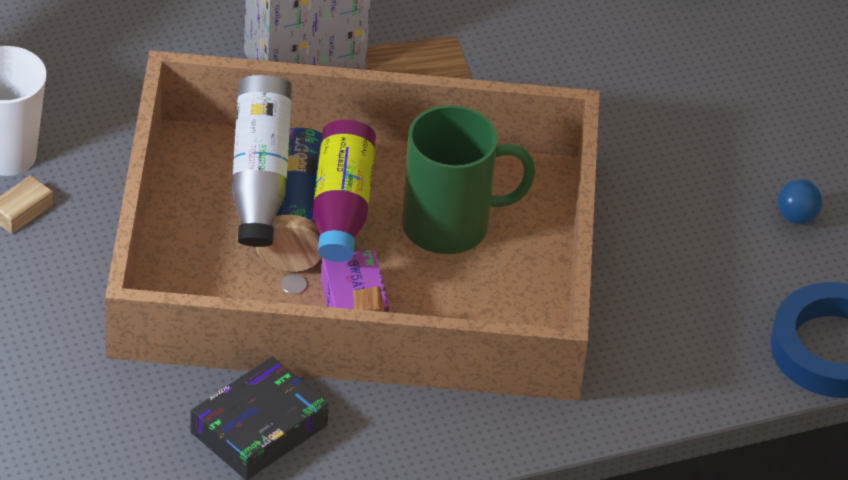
For this image, determine the depth of the ball at (799, 201). A rough figure will do.
Answer:
3.0 metres
Give the 3D distance separating the spot at (6, 258) and the ball at (799, 201). A rough figure will do.
Answer:
0.7 metres
Where along the depth axis is the bottle at (343, 186), counting from the camera? A rough figure will do.
Answer:
2.9 metres
Estimate the camera's range to the block at (24, 203). A rough figure will do.
Answer:
3.0 metres
How far is the spot at (542, 324) from where the picture was taken? A rough figure will do.
Answer:
3.0 metres
What distance separates the spot at (410, 202) from the camera? A rough figure will do.
Answer:
3.0 metres
